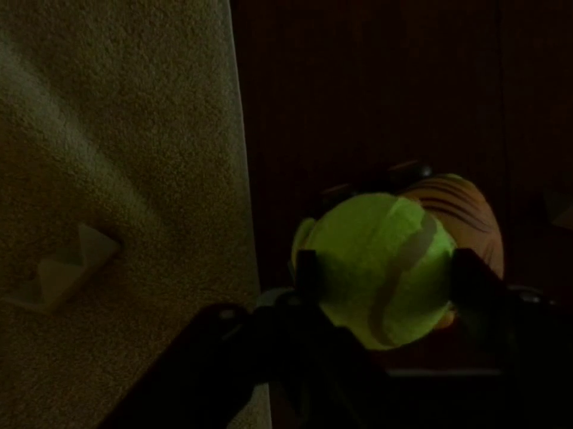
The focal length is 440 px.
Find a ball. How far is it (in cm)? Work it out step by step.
Pixel: (376, 269)
Edge pixels: (342, 202), (425, 335)
Apparent size = sqrt((425 - 342)**2 + (335 - 202)**2) = 157 px
Physical size ~ 6.0 cm
Depth = focal length * physical size / apparent size = 440 * 6.0 / 157 = 16.8 cm
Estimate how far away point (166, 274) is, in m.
0.263
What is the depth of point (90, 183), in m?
0.253
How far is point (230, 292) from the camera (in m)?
0.269
